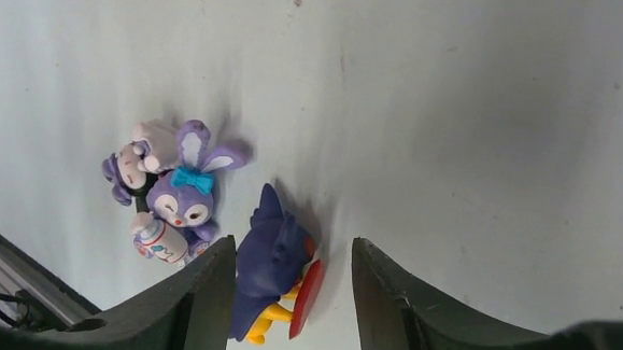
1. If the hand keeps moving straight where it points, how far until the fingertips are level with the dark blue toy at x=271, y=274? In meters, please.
0.008 meters.
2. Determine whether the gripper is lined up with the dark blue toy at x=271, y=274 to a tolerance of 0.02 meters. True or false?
False.
